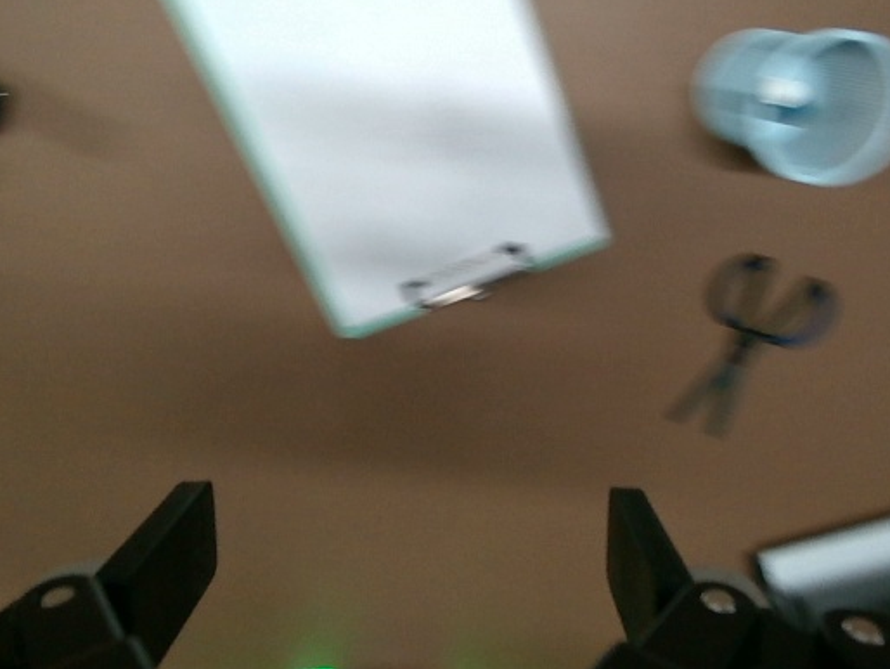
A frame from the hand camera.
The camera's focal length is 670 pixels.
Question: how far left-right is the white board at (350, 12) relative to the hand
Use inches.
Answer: Left: 2.5 in.

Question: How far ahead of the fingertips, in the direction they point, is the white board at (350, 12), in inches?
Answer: 12.7 in.

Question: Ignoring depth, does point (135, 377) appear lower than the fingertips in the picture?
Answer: No.

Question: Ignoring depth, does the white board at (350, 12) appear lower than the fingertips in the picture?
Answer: No.

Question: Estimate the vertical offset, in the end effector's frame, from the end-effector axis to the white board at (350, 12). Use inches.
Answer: Up: 7.6 in.

